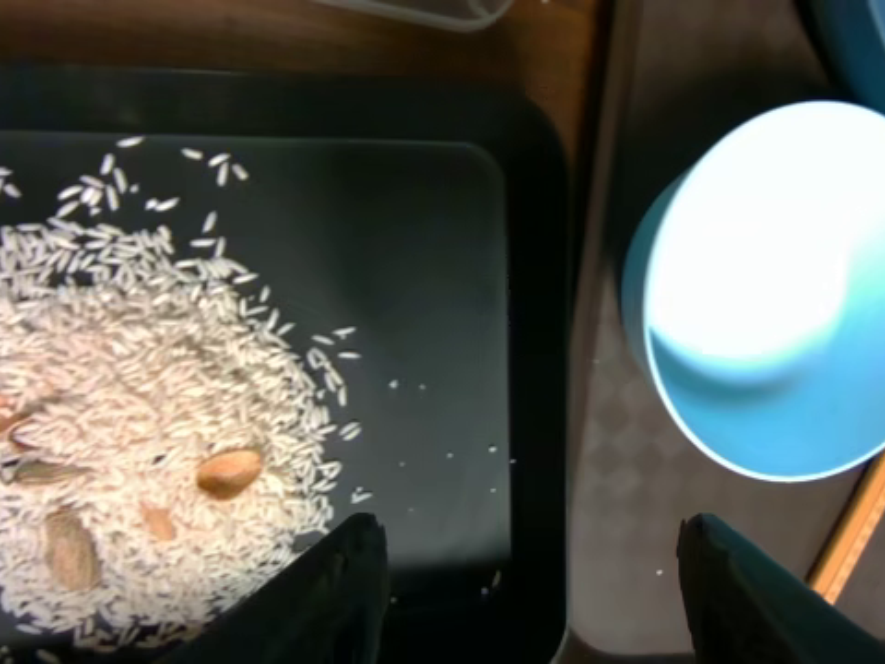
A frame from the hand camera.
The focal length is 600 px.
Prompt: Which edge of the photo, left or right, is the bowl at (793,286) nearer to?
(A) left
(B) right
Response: B

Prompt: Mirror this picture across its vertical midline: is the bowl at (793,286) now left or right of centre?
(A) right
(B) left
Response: B

